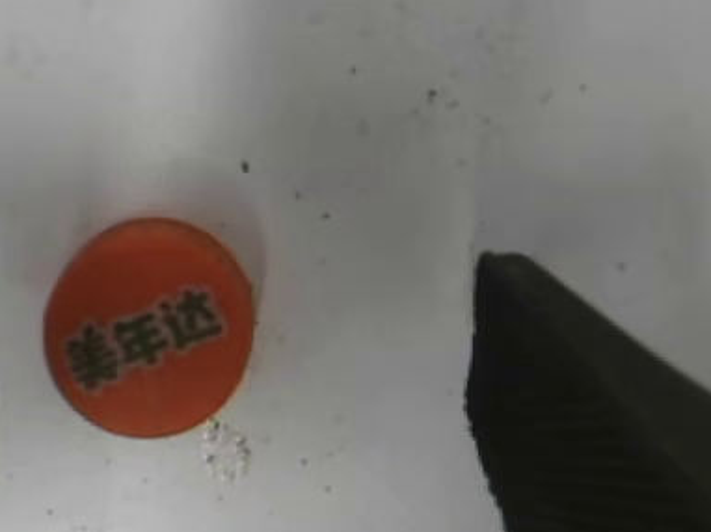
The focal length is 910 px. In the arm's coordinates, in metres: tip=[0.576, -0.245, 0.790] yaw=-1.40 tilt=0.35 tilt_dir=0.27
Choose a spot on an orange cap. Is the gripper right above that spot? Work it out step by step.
Orange cap: pixel (151, 304)
Spot straight below the gripper: (231, 330)
Offset right in the picture ≈ -0.011 m
Offset up in the picture ≈ 0.004 m
Picture right, in the arm's axes = (cos(yaw), sin(yaw)) = (cos(-1.40), sin(-1.40)) = (0.170, -0.985)
Picture up, in the arm's axes = (-sin(yaw), cos(yaw)) = (0.985, 0.170)
Move = offset right · picture right + offset up · picture up = -0.011 · (0.170, -0.985) + 0.004 · (0.985, 0.170) = (0.002, 0.012) m
New position = tip + move = (0.576, -0.245) + (0.002, 0.012) = (0.578, -0.233) m
Distance to move = √(0.002² + 0.012²) = 0.012 m
Lined up (within 0.02 m)? 0.012 < 0.02, so yes
